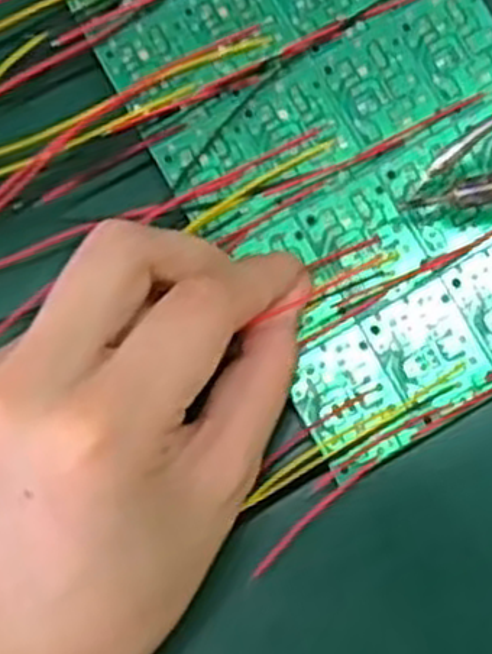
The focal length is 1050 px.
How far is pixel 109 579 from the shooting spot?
24.3cm

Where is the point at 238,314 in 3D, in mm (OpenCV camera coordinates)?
(-2, -3, 245)

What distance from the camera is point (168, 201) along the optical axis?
11.42 inches

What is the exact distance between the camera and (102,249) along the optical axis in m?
0.247

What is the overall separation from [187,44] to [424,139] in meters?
0.073

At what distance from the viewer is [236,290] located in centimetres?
24.8

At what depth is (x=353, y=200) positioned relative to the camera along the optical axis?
28.7cm

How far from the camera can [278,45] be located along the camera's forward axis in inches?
11.53

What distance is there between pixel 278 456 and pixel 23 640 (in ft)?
0.251

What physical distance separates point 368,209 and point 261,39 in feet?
0.188

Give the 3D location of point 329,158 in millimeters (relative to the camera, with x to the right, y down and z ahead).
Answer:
(23, -47, 289)

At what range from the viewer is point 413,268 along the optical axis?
0.284 meters

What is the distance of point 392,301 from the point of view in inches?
11.14

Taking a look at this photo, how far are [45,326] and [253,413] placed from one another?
0.057m

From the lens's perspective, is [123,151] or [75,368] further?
[123,151]

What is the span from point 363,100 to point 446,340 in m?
0.071

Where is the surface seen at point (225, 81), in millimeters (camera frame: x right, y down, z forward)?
(-6, -69, 292)

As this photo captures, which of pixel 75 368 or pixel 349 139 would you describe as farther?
pixel 349 139

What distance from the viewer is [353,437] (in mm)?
279

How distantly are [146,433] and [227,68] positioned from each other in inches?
4.59
